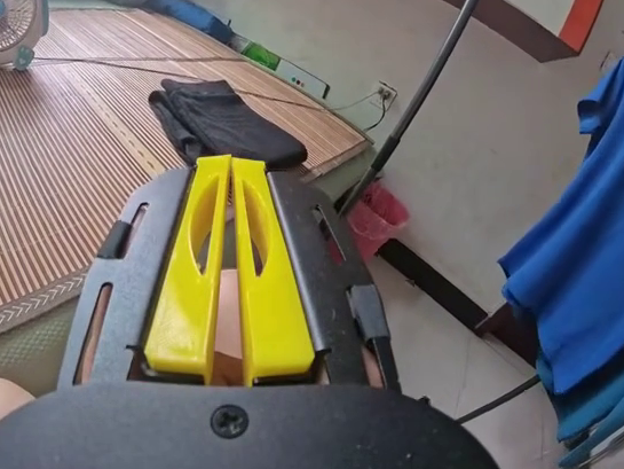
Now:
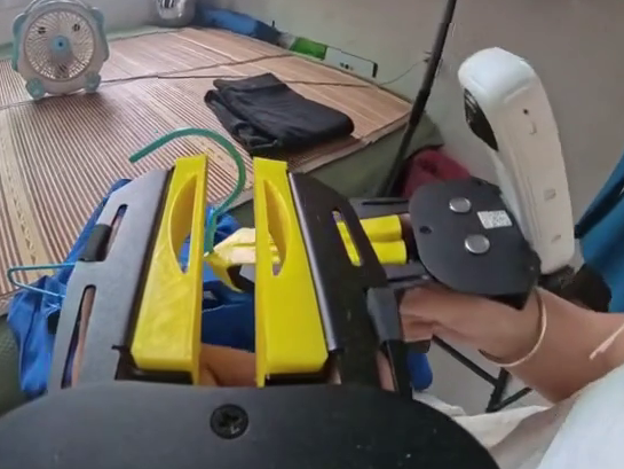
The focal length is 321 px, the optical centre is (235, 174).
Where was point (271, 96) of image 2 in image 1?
[223, 109]
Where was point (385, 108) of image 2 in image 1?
[336, 137]
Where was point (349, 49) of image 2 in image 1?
[303, 65]
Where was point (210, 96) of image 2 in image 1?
[155, 98]
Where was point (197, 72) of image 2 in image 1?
[142, 64]
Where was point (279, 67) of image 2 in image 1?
[231, 72]
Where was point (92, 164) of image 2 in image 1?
[8, 167]
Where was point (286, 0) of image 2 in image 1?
[248, 2]
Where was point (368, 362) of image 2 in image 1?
on the gripper
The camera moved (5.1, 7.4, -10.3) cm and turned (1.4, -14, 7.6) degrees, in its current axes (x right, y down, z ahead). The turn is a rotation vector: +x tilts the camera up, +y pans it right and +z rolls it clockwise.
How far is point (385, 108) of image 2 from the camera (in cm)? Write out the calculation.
In image 1: (336, 137)
Lens distortion: too large to triangulate
Depth ≈ 119.0 cm
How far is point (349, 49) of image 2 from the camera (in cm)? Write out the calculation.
In image 1: (303, 65)
Lens distortion: too large to triangulate
Depth ≈ 167.9 cm
